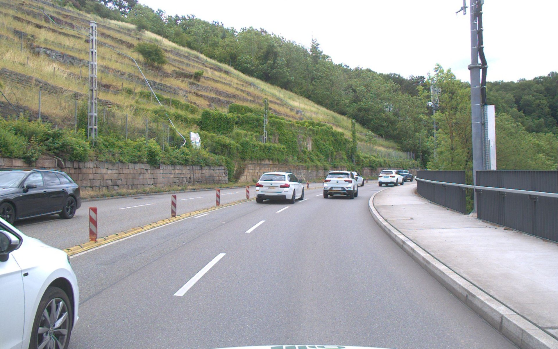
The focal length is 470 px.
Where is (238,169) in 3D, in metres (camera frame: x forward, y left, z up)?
(43.81, 4.21, 0.15)

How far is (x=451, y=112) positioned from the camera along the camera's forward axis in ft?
85.2

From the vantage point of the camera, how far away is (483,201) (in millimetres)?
12849

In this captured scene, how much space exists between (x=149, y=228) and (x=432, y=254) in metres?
7.29

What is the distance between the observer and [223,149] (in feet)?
136

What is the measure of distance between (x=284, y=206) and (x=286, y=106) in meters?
58.9

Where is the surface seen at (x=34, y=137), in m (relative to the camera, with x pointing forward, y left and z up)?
(19.58, 10.40, 1.35)

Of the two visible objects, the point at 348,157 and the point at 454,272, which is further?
the point at 348,157

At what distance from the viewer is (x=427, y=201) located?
2064 cm

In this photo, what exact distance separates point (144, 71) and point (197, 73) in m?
11.8

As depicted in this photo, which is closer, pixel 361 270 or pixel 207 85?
pixel 361 270

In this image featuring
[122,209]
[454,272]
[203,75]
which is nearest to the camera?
[454,272]

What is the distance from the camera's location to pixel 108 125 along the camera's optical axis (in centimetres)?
2650

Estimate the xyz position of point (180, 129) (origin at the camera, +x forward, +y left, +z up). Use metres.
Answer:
(39.48, 8.69, 3.36)

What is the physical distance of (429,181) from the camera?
2012cm

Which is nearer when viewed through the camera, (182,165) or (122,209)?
(122,209)

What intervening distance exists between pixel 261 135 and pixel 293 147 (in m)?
5.50

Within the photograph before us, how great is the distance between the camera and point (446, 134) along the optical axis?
93.8 feet

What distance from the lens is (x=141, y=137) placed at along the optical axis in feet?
108

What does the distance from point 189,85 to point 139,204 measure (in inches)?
1541

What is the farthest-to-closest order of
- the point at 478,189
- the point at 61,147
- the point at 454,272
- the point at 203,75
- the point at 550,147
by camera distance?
1. the point at 550,147
2. the point at 203,75
3. the point at 61,147
4. the point at 478,189
5. the point at 454,272

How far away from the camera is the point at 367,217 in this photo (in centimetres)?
1637

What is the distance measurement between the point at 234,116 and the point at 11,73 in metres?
23.6
